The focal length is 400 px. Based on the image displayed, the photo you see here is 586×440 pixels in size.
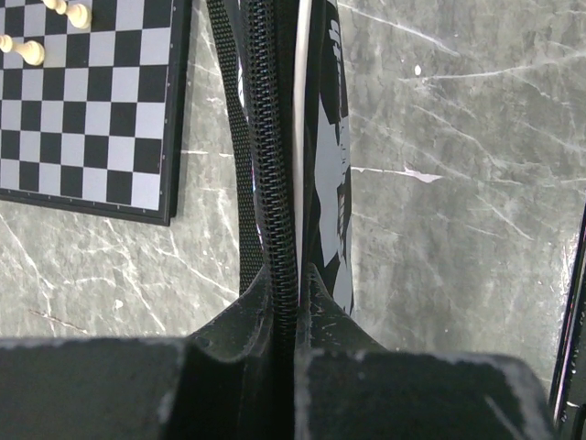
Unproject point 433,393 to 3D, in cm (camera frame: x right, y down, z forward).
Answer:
(1.1, 1.4, 3.1)

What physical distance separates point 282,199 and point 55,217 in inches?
19.29

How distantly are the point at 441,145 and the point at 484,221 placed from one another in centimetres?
6.9

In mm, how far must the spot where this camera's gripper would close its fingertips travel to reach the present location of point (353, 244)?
204

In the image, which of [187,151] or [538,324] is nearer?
[538,324]

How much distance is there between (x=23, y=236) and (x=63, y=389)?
1.933ft

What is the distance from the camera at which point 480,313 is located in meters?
0.308

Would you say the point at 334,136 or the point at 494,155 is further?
the point at 494,155

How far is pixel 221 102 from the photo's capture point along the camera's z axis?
39.5 cm

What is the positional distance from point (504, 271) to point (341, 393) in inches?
12.36

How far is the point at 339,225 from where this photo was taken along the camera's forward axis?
17.0 cm

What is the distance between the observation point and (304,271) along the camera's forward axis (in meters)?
0.118

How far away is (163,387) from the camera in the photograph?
0.106 feet

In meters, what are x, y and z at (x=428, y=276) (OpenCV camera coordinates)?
(0.113, 0.047, 0.322)

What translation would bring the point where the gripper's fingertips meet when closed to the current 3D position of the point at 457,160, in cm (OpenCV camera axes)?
(13.1, -6.6, 16.1)

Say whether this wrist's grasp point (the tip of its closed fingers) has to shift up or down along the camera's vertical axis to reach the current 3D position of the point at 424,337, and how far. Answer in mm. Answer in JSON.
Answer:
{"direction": "down", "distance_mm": 80}

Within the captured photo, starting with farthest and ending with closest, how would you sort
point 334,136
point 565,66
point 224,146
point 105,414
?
point 224,146 > point 565,66 > point 334,136 > point 105,414

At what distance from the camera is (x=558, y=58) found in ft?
0.915

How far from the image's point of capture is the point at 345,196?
186 mm

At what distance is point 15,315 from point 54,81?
31.0cm

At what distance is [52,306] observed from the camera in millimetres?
505

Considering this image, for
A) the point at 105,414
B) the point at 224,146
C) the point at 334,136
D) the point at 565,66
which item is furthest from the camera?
the point at 224,146

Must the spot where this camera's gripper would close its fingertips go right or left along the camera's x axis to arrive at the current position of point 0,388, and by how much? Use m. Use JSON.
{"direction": "left", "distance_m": 0.025}

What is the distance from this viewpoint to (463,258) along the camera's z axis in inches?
12.24

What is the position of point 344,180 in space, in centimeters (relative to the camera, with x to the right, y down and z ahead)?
(2.4, -1.8, 18.3)

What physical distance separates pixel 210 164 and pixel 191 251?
3.64 inches

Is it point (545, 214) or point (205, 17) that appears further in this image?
point (205, 17)
